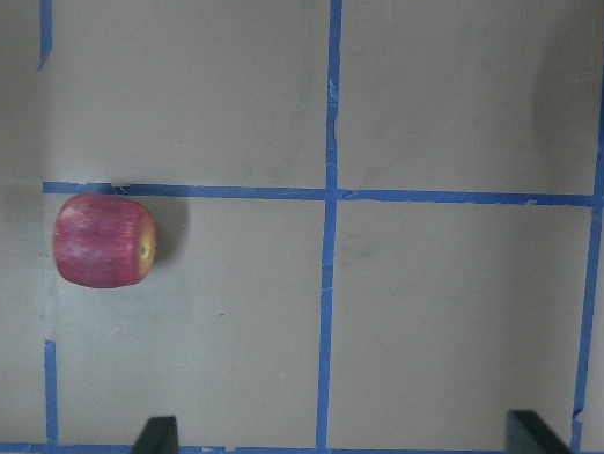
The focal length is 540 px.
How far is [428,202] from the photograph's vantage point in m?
0.471

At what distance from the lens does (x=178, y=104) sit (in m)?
0.458

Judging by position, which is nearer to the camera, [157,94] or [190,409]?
[157,94]

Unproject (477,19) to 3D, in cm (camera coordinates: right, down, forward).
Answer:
(14.8, -17.5, 45.5)

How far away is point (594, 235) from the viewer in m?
0.478

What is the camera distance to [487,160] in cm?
46.9

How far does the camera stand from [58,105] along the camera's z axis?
1.497 feet

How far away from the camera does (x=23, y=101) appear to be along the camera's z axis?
0.455 metres

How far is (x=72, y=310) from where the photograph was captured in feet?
1.562

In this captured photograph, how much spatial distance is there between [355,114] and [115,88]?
0.674 ft

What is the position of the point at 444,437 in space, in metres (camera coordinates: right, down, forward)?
(0.132, 0.194, 0.496)

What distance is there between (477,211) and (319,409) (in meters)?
0.227

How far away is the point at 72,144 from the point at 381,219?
0.274 metres

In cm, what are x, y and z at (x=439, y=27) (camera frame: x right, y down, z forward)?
(11.5, -16.8, 45.5)

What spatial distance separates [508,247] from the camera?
0.477 metres

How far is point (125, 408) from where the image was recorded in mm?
487

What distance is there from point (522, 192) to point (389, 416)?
0.233 metres

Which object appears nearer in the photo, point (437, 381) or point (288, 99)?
point (288, 99)

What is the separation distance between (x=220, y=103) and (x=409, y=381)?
0.979 ft

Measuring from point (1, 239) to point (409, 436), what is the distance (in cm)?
40.5
